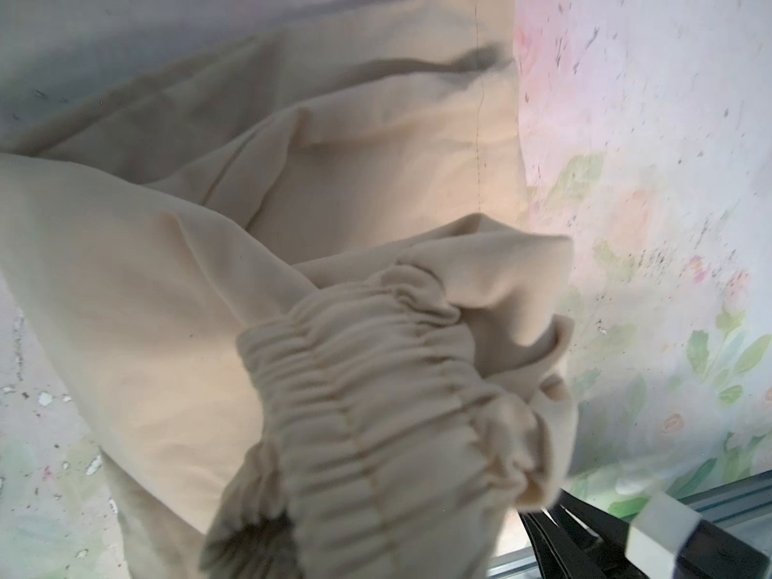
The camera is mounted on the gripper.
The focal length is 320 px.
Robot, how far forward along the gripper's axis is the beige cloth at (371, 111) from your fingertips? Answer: 140mm
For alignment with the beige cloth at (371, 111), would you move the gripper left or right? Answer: left
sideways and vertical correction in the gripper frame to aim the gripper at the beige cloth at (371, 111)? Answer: 18mm left, 101mm up
